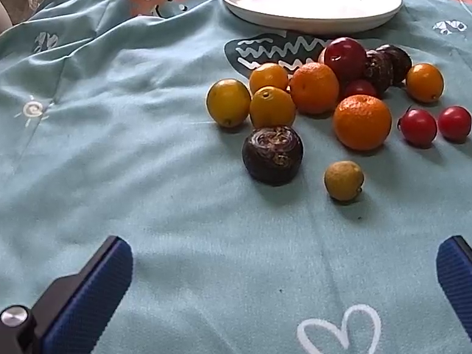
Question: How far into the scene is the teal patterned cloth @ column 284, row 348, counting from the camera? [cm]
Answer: 16.0 cm

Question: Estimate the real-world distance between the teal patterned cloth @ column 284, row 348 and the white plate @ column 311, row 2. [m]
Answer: 0.482 m

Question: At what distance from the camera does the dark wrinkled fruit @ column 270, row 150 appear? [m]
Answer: 0.259 m

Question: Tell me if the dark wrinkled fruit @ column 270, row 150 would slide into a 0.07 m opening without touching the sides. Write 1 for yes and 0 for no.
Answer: 1

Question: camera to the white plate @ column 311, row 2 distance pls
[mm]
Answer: 536 mm

